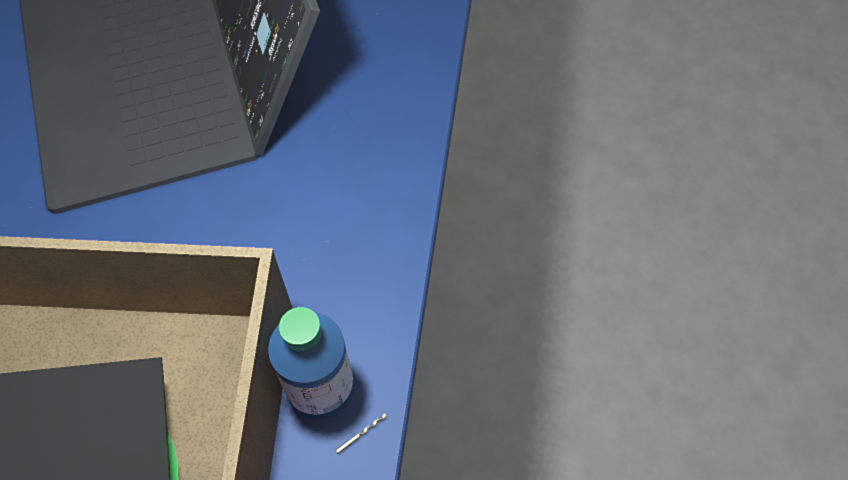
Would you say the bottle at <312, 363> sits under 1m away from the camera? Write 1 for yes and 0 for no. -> 1
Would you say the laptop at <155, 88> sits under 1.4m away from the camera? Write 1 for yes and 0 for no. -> 1
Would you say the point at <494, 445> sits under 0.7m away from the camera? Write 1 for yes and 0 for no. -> 0
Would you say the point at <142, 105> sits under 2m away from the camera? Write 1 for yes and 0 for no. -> 1
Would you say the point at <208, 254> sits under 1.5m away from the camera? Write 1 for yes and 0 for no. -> 1
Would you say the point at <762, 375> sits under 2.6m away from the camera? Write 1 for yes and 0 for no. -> 1
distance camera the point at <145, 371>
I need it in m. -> 0.706
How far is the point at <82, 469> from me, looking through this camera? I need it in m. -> 0.652
